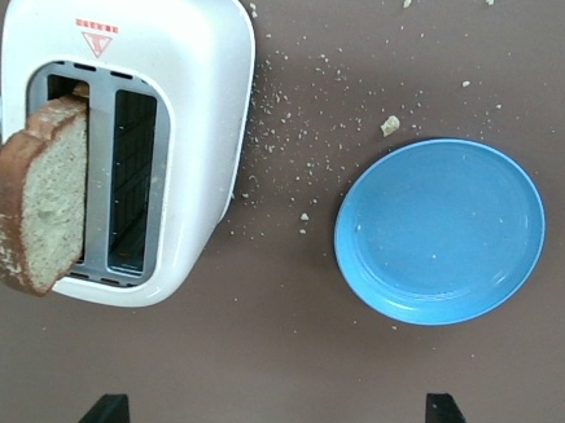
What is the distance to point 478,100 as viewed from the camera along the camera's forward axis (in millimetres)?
439

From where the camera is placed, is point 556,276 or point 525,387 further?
point 525,387

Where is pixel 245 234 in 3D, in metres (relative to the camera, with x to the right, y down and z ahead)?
(-0.037, 0.024, 0.516)

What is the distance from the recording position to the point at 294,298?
0.541 m

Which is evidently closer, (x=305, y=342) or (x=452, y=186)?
(x=452, y=186)

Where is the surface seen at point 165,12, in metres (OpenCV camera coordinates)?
(-0.066, -0.113, 0.287)

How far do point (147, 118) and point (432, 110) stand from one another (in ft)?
0.823

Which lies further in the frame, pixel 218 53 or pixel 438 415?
pixel 218 53

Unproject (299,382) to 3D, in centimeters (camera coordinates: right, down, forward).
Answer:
(2.1, 20.1, 58.8)

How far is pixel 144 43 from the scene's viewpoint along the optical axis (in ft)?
0.951

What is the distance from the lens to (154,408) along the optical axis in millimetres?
626

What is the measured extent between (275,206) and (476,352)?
0.281 m

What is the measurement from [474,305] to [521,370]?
12.1 cm

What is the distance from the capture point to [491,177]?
17.87 inches

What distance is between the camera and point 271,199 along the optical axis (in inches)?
19.58

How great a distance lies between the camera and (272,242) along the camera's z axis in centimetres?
51.6

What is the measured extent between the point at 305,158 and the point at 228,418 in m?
0.351

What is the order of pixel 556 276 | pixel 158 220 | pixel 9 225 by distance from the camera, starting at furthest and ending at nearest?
1. pixel 556 276
2. pixel 158 220
3. pixel 9 225

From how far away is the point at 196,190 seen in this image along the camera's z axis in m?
0.333

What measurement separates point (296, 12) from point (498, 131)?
210mm

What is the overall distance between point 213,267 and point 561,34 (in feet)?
1.291

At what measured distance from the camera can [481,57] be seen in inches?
16.69

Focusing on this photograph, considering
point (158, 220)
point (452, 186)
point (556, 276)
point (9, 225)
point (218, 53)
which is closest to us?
point (9, 225)
